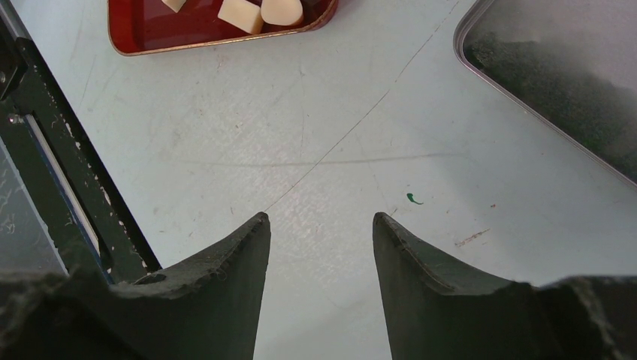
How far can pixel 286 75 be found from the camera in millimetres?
264

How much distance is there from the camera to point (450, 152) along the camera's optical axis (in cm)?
21.9

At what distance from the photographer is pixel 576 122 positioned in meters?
0.190

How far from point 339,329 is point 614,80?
0.810 feet

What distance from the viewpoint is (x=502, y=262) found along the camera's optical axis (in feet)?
0.694

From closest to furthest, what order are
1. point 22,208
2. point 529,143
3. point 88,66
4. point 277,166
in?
point 529,143
point 277,166
point 88,66
point 22,208

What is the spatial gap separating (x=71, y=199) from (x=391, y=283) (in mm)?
429

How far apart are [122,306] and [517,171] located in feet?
0.730

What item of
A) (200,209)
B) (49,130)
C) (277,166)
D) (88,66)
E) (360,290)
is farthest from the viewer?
(49,130)

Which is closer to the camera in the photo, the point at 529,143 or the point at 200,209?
the point at 529,143

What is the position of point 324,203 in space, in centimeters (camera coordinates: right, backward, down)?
(0.3, -25.9, 1.9)

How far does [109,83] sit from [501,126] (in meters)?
0.382

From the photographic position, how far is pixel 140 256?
34.6 cm

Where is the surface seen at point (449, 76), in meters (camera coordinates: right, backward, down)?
(0.086, -0.216, -0.070)

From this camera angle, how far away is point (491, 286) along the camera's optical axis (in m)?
0.066

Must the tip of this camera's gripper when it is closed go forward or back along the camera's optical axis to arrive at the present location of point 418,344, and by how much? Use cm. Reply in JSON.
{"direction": "back", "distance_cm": 7.1}

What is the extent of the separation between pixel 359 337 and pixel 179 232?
198mm

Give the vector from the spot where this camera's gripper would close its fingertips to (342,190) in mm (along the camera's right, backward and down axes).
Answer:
(17, -103, -10)

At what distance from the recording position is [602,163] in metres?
0.185

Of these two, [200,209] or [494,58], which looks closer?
[494,58]

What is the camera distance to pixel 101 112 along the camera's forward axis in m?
0.358

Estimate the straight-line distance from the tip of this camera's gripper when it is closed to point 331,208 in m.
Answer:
0.108

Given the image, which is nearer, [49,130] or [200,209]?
[200,209]

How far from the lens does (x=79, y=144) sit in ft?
1.233

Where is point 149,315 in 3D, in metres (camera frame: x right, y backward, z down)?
(-0.026, -0.048, 0.020)

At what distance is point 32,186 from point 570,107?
56.8 cm

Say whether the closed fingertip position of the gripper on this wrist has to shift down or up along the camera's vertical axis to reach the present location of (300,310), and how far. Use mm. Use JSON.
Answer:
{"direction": "down", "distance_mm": 93}
